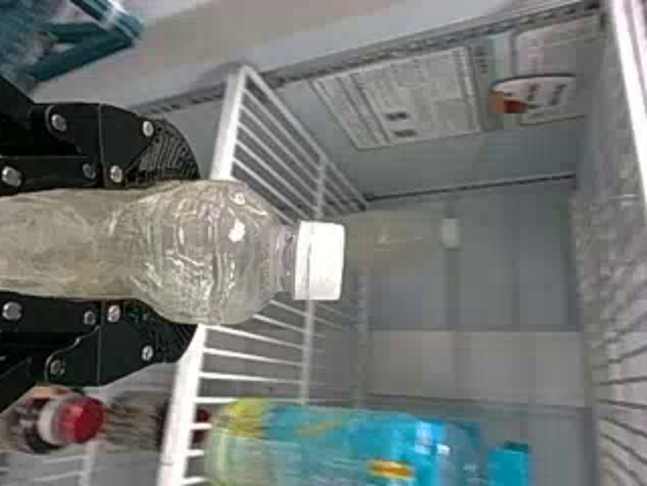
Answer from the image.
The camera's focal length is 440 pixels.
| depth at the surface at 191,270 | 14.6 cm |
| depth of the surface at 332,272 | 16.1 cm |
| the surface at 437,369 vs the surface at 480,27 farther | the surface at 437,369 |
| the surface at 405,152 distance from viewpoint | 51.7 cm |
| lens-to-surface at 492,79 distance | 38.3 cm |
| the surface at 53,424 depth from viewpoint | 38.9 cm |
